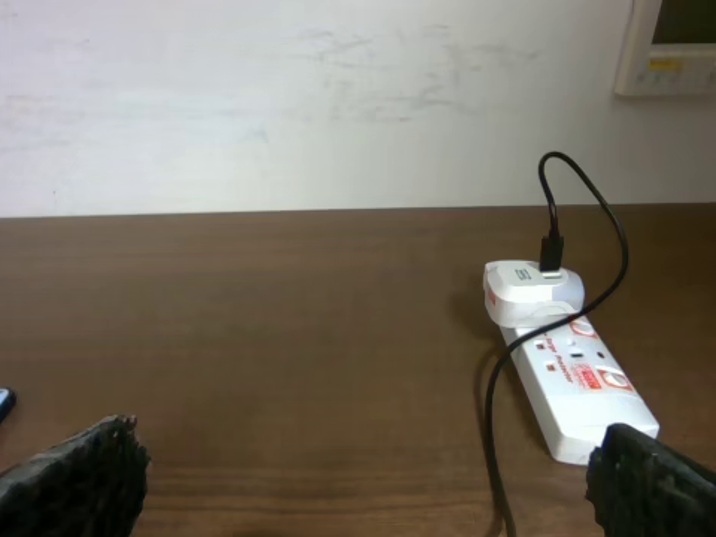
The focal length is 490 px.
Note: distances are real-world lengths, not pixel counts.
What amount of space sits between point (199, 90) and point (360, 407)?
40.9 centimetres

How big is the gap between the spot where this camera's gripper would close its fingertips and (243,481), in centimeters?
21.7

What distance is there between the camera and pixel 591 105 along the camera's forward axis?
0.561m

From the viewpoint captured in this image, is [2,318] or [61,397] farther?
[2,318]

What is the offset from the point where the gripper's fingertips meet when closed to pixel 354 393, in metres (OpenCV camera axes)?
(-0.005, 0.053, 0.246)

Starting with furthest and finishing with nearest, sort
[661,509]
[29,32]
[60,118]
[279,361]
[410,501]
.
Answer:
[60,118], [29,32], [279,361], [410,501], [661,509]

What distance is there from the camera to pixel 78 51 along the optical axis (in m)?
0.526

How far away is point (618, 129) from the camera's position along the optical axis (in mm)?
575

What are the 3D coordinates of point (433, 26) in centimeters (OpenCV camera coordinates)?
(8.2, -26.3, 51.9)

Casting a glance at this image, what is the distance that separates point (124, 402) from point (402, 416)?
0.192 meters

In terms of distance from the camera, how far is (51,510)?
0.071 m

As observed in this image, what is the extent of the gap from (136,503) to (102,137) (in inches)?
22.65

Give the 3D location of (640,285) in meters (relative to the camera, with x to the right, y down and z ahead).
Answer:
(0.271, 0.016, 0.453)

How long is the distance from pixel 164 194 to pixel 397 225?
293 mm

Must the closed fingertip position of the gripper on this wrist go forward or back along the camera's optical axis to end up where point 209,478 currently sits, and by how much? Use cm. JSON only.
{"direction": "forward", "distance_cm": 18.9}

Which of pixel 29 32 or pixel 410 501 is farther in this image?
pixel 29 32

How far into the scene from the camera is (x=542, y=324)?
355 millimetres

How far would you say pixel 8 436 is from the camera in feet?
1.033

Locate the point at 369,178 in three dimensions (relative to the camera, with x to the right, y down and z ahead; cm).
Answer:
(1.5, -11.2, 60.2)

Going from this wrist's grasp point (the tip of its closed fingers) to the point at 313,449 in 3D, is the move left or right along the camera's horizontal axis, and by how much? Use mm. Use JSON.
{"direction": "left", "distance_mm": 29}

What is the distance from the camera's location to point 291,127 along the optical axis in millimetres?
570

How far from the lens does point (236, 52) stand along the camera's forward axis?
529 millimetres

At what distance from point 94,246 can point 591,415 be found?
517 millimetres

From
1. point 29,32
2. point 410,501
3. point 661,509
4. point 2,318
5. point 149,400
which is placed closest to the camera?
point 661,509

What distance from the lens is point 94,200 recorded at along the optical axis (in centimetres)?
61.1

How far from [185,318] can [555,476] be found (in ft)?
1.024

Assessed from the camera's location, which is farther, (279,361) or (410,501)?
(279,361)
